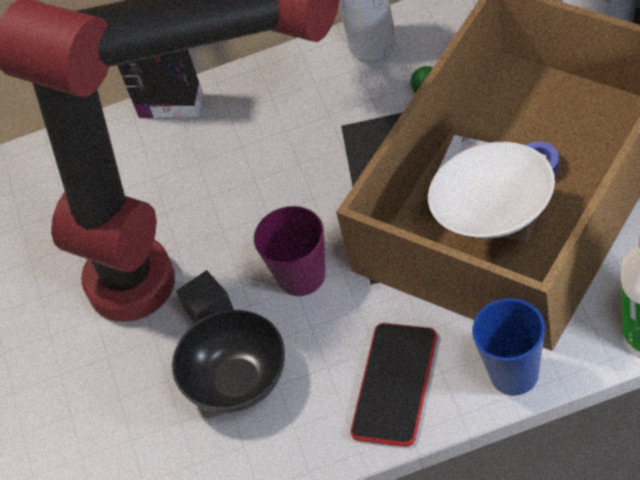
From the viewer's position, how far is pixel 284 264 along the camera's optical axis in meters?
1.81

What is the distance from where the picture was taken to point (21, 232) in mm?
2015

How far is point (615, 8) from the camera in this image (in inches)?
78.78

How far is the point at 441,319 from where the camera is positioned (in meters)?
1.84

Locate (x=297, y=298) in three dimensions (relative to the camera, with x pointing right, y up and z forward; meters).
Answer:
(-0.026, -0.069, 1.887)

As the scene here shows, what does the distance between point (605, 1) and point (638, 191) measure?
266mm

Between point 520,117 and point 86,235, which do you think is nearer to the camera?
point 86,235

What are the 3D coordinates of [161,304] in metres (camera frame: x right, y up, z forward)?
(-0.188, -0.076, 1.907)

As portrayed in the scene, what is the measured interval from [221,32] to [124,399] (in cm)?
44.2

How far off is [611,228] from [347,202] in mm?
302

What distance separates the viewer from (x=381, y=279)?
73.66 inches

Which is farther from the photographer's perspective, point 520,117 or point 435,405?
point 520,117

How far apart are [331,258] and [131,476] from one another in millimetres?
351

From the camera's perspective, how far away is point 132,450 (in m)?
1.81

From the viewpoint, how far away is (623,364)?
176.4 cm

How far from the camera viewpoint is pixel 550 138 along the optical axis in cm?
195.7

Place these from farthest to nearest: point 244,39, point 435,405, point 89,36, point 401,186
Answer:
point 244,39, point 401,186, point 435,405, point 89,36
